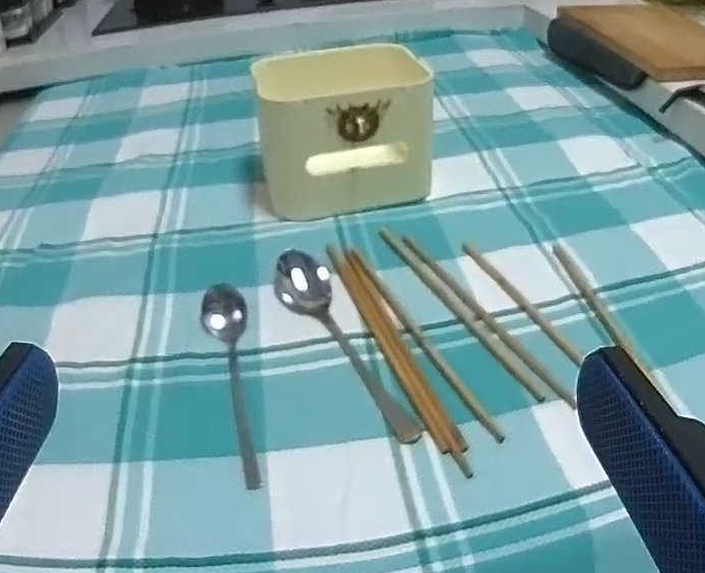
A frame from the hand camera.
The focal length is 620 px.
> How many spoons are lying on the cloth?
Two spoons.
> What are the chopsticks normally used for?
Picking up and eating food.
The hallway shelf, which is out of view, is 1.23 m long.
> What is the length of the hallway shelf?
The hallway shelf is 1.23 m long.
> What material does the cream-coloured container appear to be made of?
The container appears to be made of plastic.
> How far off is the cream utensil box at (344, 131) from whoever took this picture? Tell me briefly.
About 538 mm.
